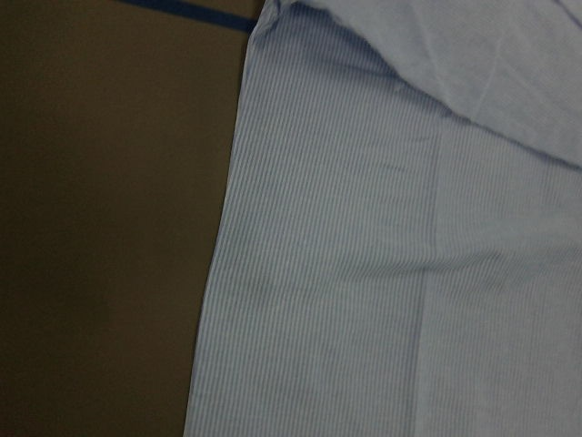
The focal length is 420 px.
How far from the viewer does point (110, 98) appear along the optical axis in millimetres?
236

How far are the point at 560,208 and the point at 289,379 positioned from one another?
0.703ft

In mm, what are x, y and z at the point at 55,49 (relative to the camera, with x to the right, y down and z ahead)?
(-130, -95, 232)

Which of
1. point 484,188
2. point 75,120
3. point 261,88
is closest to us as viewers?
point 75,120

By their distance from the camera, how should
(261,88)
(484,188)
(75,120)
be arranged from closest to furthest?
1. (75,120)
2. (261,88)
3. (484,188)

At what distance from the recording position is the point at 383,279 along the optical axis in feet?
0.839

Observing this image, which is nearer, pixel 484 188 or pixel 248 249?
pixel 248 249

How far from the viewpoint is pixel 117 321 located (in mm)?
224

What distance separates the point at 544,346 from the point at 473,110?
0.160 m

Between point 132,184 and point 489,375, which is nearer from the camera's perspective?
point 132,184

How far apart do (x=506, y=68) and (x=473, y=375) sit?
0.670ft

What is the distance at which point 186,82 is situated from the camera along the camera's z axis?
24.6cm

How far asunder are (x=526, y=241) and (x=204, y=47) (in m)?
0.239

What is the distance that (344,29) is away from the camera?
0.876 ft

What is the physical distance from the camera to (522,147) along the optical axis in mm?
286

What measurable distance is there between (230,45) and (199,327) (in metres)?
0.166

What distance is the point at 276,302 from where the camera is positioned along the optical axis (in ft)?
0.797

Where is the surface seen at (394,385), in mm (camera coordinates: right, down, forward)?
(60, 96, 248)

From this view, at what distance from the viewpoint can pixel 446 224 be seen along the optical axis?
0.882ft

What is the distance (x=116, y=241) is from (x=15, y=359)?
0.247ft

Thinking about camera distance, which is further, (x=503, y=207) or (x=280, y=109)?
(x=503, y=207)

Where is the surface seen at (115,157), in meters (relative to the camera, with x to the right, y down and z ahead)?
(-0.097, -0.035, 0.234)

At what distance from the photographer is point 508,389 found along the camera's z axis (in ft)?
0.861
